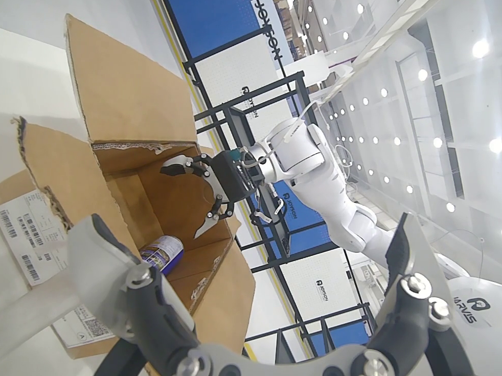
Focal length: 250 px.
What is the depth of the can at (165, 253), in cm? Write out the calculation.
True size ≈ 5.9 cm
Edges: (153, 242), (177, 263)
Size in pixels = √((177 − 153)² + (263 − 242)²) = 32 px
Depth = focal length × true size ÷ size in pixels = 250 × 5.9 ÷ 32 = 46.1 cm
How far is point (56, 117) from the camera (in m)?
0.38
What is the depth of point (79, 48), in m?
0.22
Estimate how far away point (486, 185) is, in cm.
436.4
